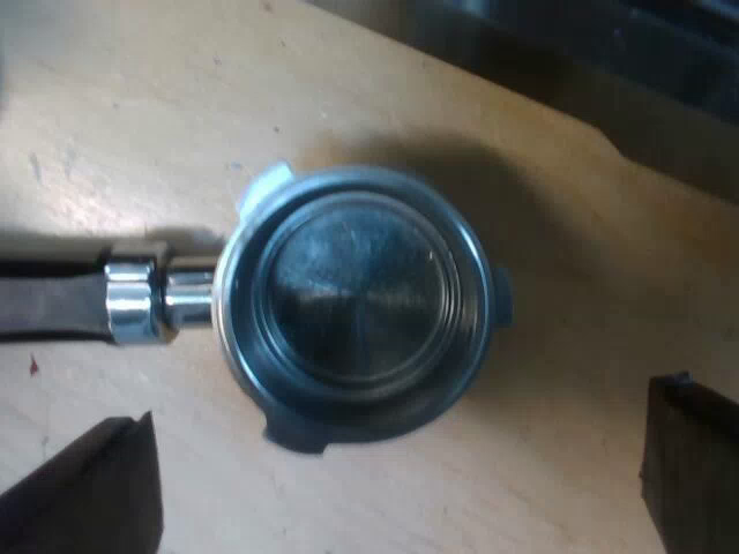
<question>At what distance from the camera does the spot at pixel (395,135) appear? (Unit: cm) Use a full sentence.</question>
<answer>The spot at pixel (395,135) sits 17.9 cm from the camera.</answer>
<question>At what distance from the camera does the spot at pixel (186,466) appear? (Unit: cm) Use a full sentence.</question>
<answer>The spot at pixel (186,466) sits 20.2 cm from the camera.</answer>
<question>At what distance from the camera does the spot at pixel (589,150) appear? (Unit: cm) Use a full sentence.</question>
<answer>The spot at pixel (589,150) sits 17.7 cm from the camera.</answer>
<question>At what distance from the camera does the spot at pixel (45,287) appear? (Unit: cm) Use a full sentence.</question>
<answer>The spot at pixel (45,287) sits 17.0 cm from the camera.</answer>
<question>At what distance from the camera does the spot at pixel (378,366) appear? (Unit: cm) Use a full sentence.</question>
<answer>The spot at pixel (378,366) sits 16.7 cm from the camera.</answer>
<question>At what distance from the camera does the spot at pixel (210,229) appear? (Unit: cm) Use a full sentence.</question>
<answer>The spot at pixel (210,229) sits 18.8 cm from the camera.</answer>
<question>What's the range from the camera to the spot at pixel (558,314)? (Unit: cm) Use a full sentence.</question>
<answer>The distance from the camera to the spot at pixel (558,314) comes out to 18.6 cm.</answer>
